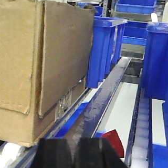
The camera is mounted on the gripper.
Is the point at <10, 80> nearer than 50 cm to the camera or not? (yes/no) yes
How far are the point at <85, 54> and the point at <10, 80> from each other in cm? 26.2 cm
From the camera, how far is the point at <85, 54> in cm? 56.5 cm
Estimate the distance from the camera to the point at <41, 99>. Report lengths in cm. 34.3 cm
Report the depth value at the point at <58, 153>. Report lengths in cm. 10.0 cm
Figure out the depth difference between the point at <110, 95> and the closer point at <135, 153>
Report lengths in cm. 15.6 cm
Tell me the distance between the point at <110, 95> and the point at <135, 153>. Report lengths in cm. 17.7 cm
